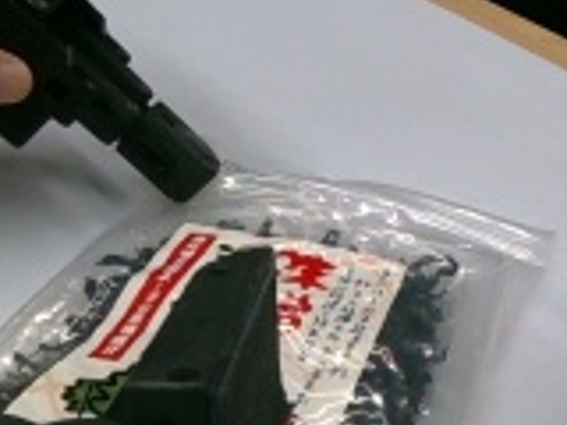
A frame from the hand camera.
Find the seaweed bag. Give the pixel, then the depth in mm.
(341, 380), 262 millimetres
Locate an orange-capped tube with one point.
no orange-capped tube in this image
